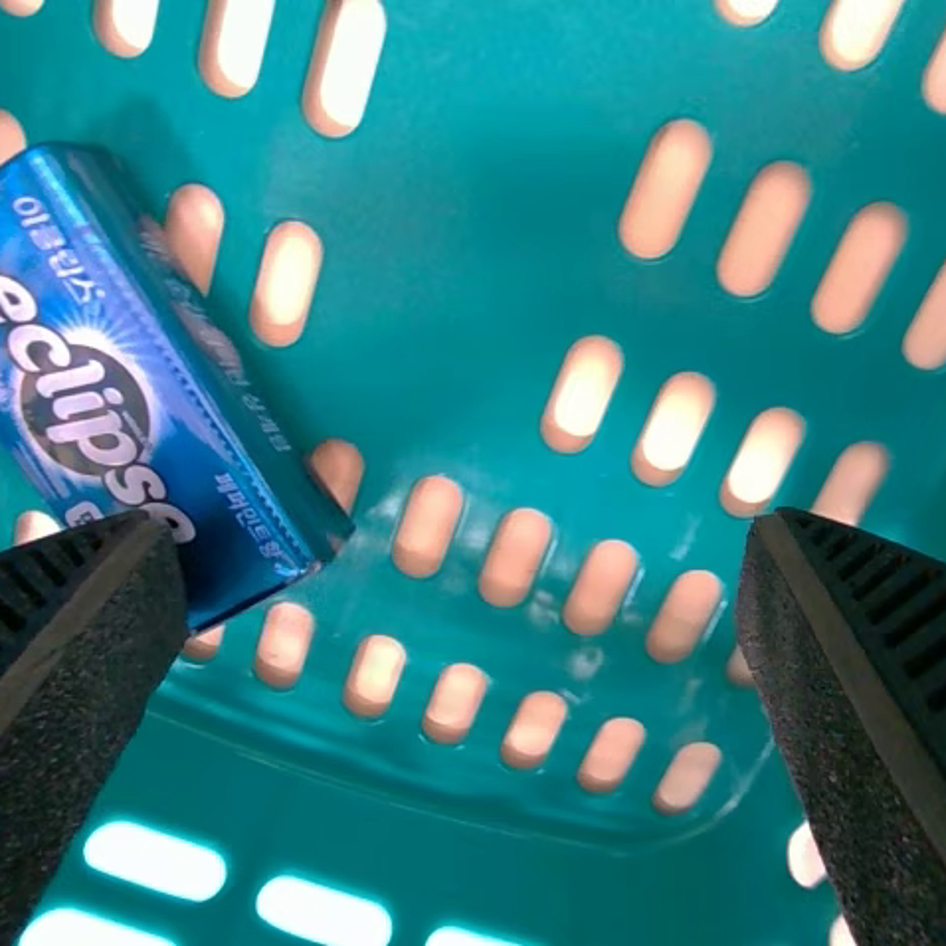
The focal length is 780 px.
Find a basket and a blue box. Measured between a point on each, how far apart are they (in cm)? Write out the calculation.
Basket: at (646, 272), depth ≈ 13.5 cm
Blue box: at (48, 291), depth ≈ 11.8 cm
Gap across the image ≈ 9.5 cm
Depth gap = 13.5 - 11.8 = 1.7 cm
Total distance = √(gap across the image² + depth gap²) = √(9.5² + 1.7²) = 9.7 cm
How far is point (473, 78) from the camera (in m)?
0.126
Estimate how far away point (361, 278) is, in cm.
13.7
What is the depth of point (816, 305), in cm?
13.5
